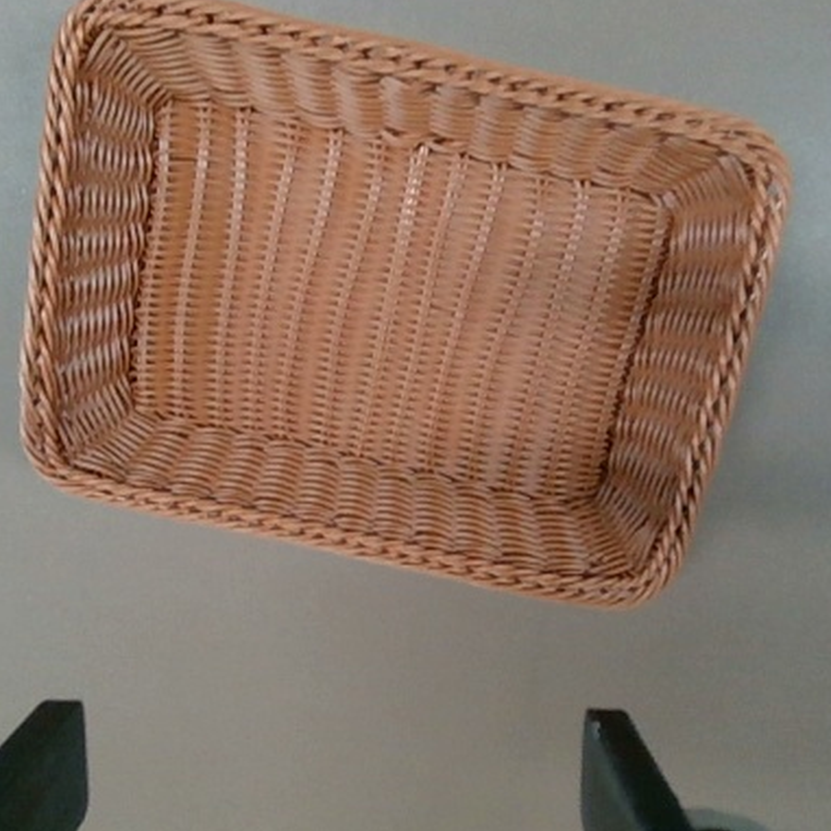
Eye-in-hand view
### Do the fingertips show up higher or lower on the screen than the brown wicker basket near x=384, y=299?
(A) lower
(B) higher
A

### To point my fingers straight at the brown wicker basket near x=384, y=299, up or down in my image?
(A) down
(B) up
B

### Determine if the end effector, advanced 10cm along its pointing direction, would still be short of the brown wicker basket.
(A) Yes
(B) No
A

